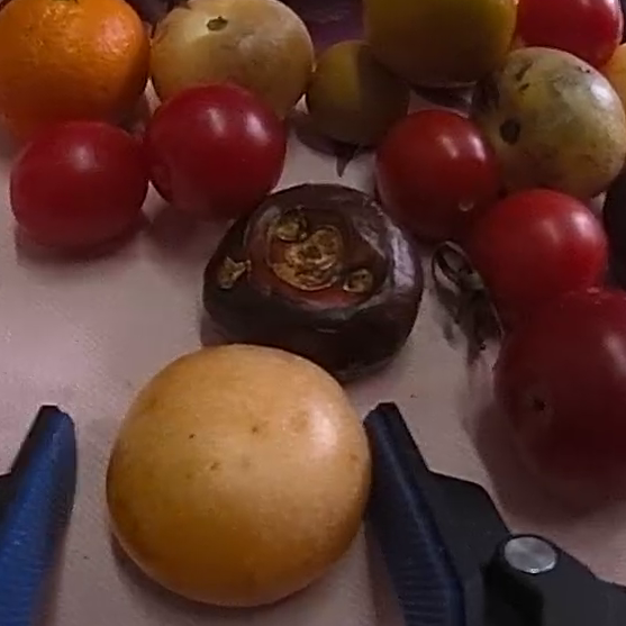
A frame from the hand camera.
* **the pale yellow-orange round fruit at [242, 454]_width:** 4 centimeters.
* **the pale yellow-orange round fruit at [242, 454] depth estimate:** 10 centimeters.
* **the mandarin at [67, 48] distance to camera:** 16 centimeters.
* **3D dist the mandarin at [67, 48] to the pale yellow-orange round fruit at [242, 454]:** 11 centimeters.
